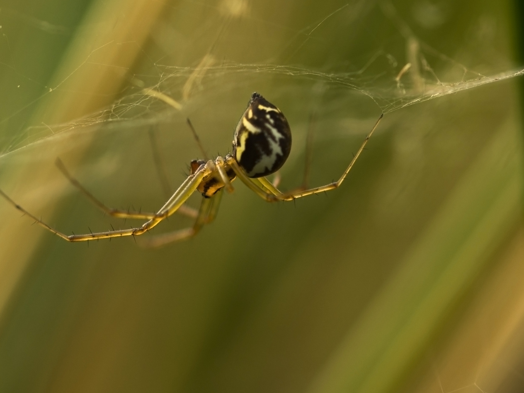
what depth is the spider @ 216,175 at
Tell me briefly.
The camera sees the spider @ 216,175 at a depth of 1.0 in.
